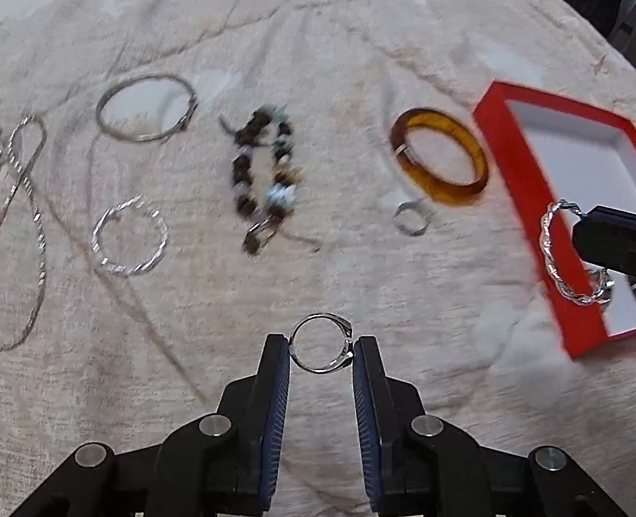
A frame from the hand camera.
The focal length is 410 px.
<question>Which is the more faraway one, point (10, 115) or point (453, 467)?</question>
<answer>Point (10, 115)</answer>
<question>Tell me whether point (361, 220) is closer to the camera than point (179, 327). Reply YES or NO.</question>
<answer>NO</answer>
<question>What's the z-distance of point (326, 86) from the camera?</question>
<answer>27.0 cm</answer>
